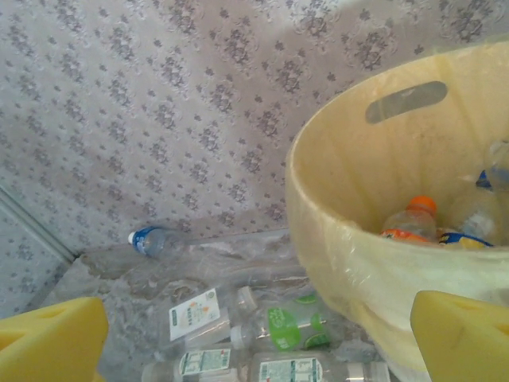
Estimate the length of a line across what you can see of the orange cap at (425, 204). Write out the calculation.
Real size ≈ 3.3 cm
Edge pixels: (410, 201), (436, 207)
Size in pixels = √((436 - 410)² + (207 - 201)²) = 27 px
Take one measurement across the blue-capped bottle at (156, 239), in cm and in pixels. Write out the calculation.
Real size ≈ 7.2 cm
Edge pixels: (156, 226), (156, 256)
Size in pixels = 256 - 226 = 30 px
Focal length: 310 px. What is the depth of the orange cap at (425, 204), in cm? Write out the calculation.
Distance from the camera = focal length × real size / size in pixels = 310 × 3.3 / 27 = 37.9 cm
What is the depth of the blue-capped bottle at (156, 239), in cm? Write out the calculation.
Distance from the camera = focal length × real size / size in pixels = 310 × 7.2 / 30 = 74.4 cm
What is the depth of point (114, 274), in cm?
75.2
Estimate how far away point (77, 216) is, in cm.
80.3
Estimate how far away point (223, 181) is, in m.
0.622
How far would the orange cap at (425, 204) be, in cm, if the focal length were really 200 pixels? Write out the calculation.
Distance from the camera = focal length × real size / size in pixels = 200 × 3.3 / 27 = 24.4 cm
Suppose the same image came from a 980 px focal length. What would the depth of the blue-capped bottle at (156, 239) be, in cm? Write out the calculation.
Distance from the camera = focal length × real size / size in pixels = 980 × 7.2 / 30 = 235.2 cm
